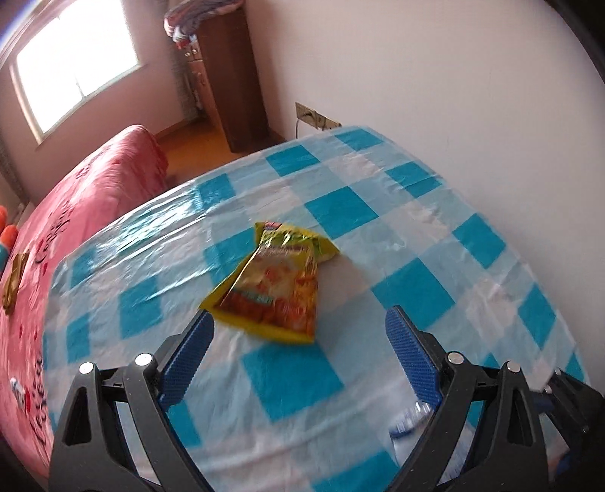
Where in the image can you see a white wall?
(435,68)

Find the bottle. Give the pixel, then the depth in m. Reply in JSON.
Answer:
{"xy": [410, 420], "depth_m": 0.113}

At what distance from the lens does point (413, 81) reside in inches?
15.73

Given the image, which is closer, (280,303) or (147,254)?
(280,303)

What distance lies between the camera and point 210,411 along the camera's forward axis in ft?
0.421

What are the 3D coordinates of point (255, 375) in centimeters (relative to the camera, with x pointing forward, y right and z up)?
(14.5, -3.1, -9.1)

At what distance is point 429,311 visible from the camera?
159mm

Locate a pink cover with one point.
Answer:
(68, 227)

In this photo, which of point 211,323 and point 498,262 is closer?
point 211,323

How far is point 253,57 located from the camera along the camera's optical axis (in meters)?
1.036

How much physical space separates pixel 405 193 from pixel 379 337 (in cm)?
16.4

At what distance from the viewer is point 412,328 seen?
8.7 cm

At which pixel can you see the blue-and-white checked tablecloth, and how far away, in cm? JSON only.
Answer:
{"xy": [378, 212], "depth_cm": 22.4}

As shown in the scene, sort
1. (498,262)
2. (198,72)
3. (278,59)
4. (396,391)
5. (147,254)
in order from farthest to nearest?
(198,72)
(278,59)
(147,254)
(498,262)
(396,391)

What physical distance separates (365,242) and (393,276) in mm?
41

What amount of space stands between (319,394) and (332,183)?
0.212m

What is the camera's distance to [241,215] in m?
0.238

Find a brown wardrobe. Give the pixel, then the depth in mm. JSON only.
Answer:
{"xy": [231, 76], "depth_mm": 1067}

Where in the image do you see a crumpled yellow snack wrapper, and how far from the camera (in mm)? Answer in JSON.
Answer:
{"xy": [274, 288], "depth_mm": 165}

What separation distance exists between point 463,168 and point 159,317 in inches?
24.17

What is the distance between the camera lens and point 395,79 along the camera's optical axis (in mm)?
442

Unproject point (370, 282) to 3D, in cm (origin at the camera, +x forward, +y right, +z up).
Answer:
(18.1, 5.8, -2.8)

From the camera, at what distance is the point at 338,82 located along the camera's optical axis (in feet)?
2.075
